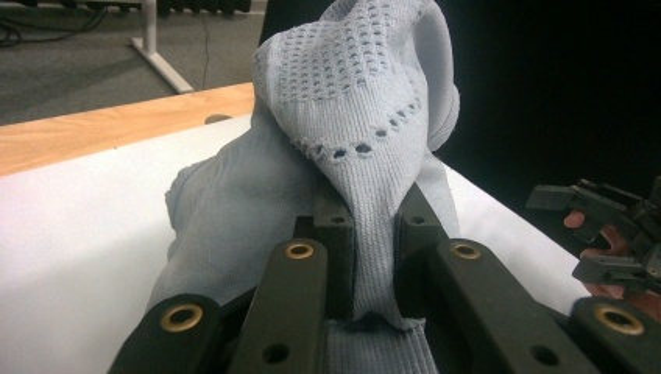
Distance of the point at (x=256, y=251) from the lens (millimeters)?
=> Somewhere near 106 mm.
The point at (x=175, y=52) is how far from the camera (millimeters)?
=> About 1788 mm from the camera.
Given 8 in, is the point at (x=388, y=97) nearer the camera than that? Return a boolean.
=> True
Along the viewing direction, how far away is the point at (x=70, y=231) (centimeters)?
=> It's roughly 27.5 cm from the lens.
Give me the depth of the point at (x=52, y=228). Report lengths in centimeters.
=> Depth: 27.2 cm.
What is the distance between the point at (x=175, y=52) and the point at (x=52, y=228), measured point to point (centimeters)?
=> approx 179.6 cm
